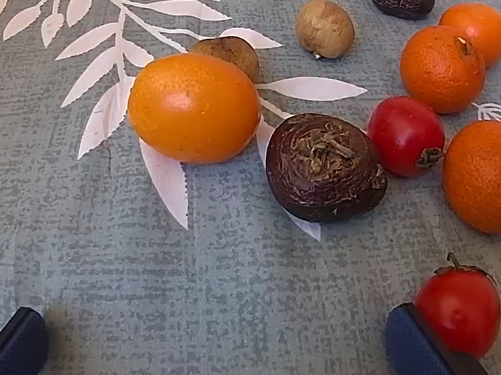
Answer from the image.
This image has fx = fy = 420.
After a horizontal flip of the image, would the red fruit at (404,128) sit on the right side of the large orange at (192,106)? No.
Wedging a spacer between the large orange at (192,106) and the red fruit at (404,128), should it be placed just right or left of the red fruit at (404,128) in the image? Left.
